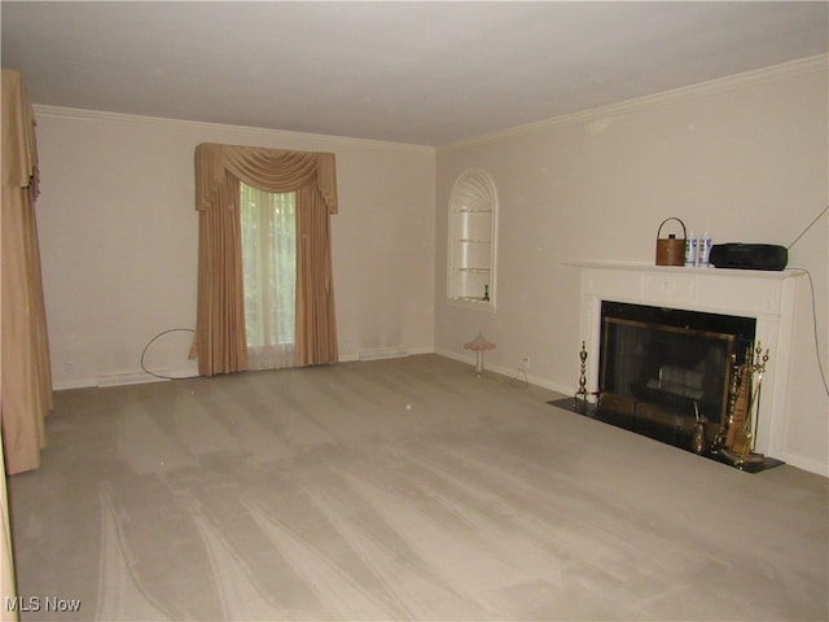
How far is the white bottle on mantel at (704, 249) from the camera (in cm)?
419.5
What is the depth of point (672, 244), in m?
4.383
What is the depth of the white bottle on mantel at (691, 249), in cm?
425.8
